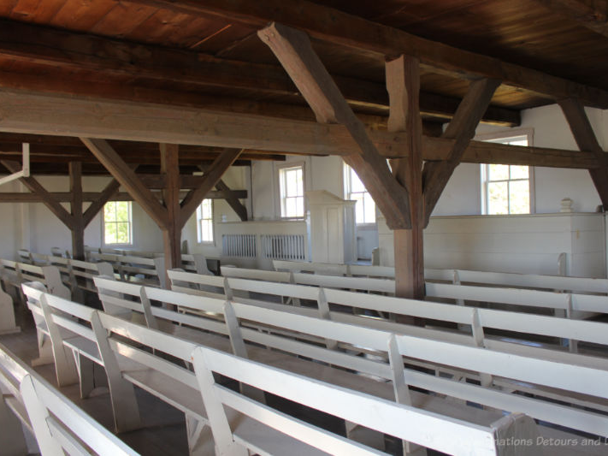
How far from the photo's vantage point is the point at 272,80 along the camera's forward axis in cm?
510

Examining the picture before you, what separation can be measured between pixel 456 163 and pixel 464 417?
313 cm

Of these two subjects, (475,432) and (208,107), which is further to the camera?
(208,107)

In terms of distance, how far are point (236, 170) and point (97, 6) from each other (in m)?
10.2

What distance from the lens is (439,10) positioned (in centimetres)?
364

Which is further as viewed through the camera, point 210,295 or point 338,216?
point 338,216

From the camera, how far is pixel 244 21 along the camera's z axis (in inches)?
131

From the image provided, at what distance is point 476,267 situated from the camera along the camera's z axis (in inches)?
265

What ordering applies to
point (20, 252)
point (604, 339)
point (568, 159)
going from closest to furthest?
point (604, 339) < point (568, 159) < point (20, 252)

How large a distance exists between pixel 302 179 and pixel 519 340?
7880 mm

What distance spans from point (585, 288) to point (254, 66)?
357 cm

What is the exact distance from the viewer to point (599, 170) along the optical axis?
6.51 metres

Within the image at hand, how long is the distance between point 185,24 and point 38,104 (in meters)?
1.70

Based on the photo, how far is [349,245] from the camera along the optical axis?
8638 mm

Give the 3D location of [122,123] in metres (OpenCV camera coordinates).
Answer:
(-1.03, -0.59, 2.86)

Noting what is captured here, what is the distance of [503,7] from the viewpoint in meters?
3.60

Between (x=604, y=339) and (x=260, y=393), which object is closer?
(x=604, y=339)

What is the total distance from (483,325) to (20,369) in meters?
2.12

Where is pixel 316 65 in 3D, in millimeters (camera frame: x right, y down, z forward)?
(94, -1175, 3593)

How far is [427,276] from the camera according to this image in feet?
16.0

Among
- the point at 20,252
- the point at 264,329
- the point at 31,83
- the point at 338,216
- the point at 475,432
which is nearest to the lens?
the point at 475,432

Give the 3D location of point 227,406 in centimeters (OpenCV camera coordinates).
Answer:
(-32, 74, 207)

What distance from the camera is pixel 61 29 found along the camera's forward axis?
13.0 feet
